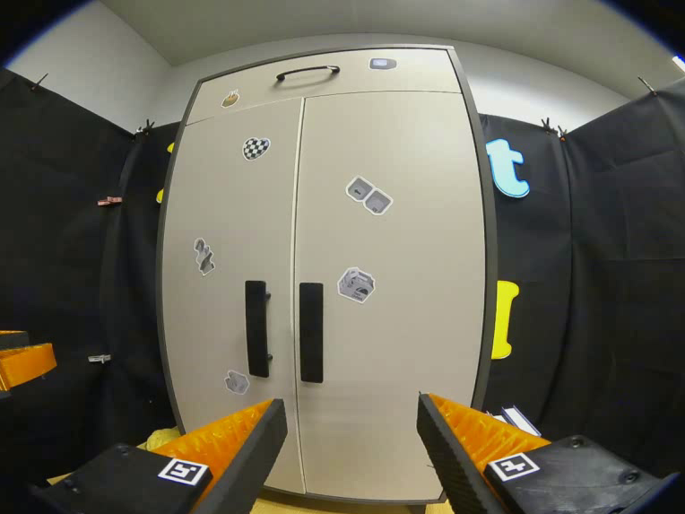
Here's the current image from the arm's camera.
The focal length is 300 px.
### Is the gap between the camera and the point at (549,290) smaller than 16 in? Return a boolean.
False

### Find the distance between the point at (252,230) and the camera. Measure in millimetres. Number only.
415

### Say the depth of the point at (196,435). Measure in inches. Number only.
3.4

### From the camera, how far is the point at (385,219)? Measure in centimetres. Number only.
37.3

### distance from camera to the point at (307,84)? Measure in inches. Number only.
16.7

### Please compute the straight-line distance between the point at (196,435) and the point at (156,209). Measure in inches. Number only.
42.7

